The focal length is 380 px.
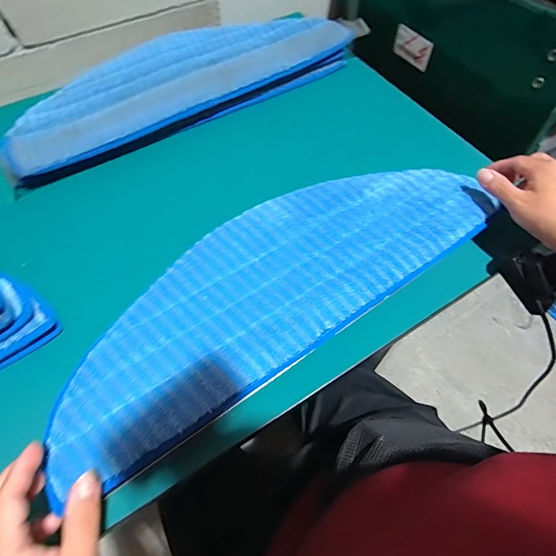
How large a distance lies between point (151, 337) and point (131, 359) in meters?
0.03

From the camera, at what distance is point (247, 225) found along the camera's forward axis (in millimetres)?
407

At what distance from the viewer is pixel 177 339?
1.128 ft

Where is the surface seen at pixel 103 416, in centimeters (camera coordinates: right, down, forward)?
(-14.2, 11.3, 31.0)

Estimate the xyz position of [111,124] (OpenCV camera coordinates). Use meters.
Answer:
(-0.215, -0.198, 0.499)

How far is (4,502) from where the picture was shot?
23.8cm

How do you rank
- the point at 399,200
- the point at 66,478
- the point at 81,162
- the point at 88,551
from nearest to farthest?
the point at 88,551 → the point at 66,478 → the point at 399,200 → the point at 81,162

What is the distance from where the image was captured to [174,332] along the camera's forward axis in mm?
347

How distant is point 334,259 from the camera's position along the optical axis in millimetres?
384

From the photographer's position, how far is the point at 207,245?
1.293 feet

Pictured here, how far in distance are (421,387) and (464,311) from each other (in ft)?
0.97

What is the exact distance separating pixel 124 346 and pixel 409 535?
0.26m

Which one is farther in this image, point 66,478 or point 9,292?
point 9,292

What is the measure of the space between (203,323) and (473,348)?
3.488 ft

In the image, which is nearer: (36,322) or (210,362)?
(210,362)

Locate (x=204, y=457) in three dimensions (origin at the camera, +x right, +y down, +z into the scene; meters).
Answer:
(-0.065, 0.161, 0.339)

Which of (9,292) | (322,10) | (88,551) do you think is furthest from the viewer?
(322,10)

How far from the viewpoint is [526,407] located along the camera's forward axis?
3.459 ft

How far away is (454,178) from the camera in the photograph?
1.444 feet

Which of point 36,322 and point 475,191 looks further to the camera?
point 475,191

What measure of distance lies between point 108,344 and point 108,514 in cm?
13.7

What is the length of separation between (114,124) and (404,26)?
0.48 m

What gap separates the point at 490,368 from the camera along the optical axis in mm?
1124
